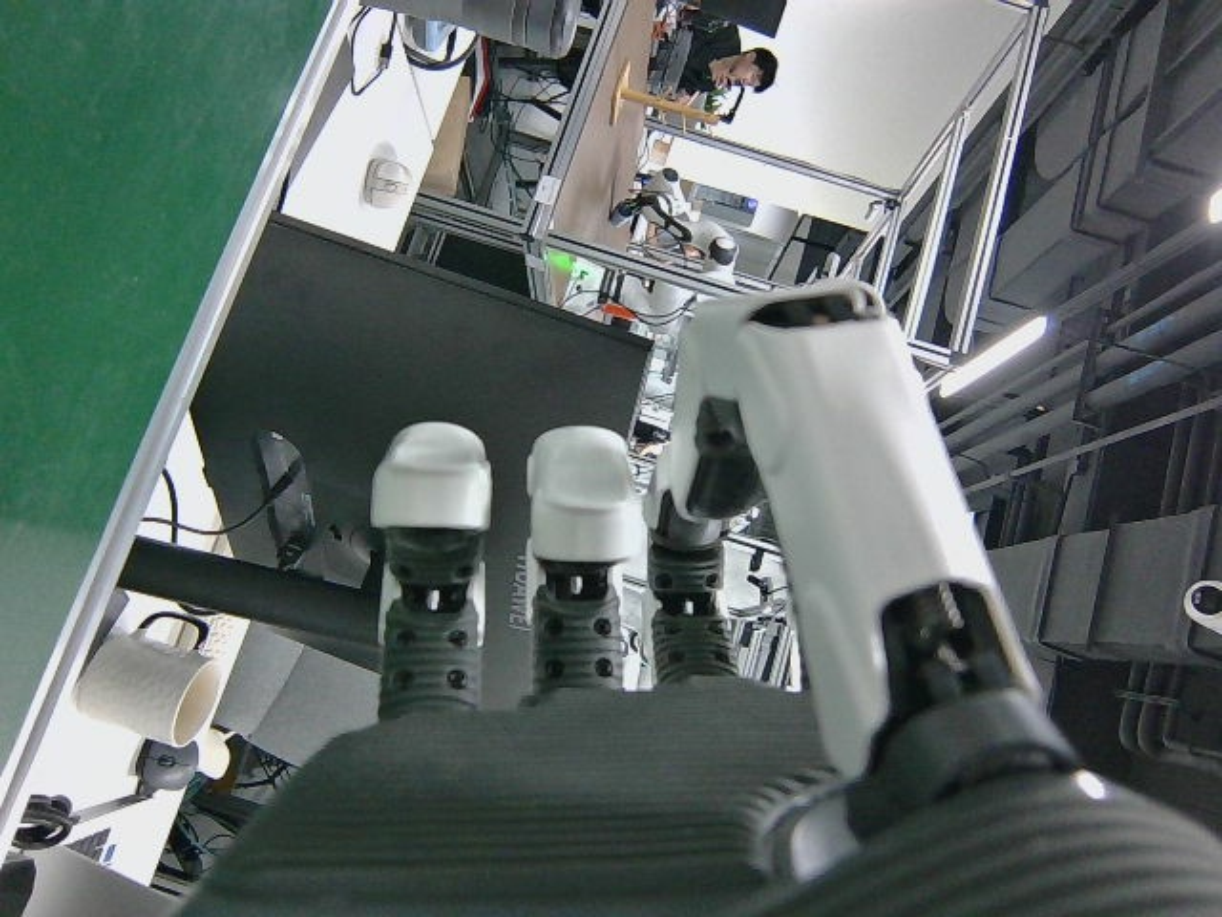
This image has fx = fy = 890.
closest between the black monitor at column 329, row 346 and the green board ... The green board.
